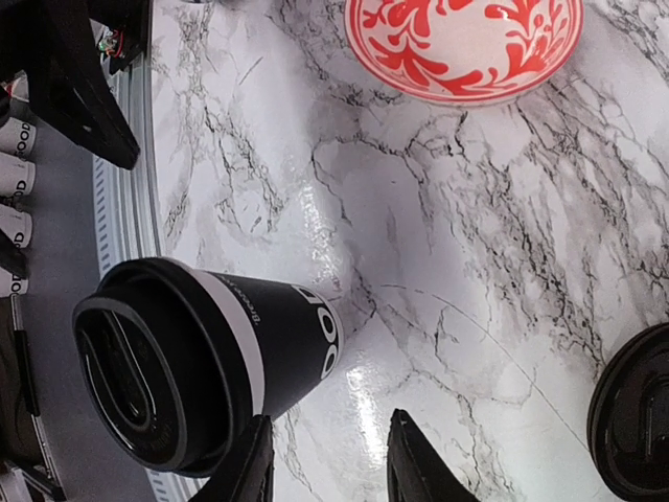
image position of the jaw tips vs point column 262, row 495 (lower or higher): higher
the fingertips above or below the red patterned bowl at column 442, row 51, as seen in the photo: below
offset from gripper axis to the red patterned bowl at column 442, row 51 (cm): 6.6 to the right; 11.1 up
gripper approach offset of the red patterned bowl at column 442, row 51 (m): 0.145
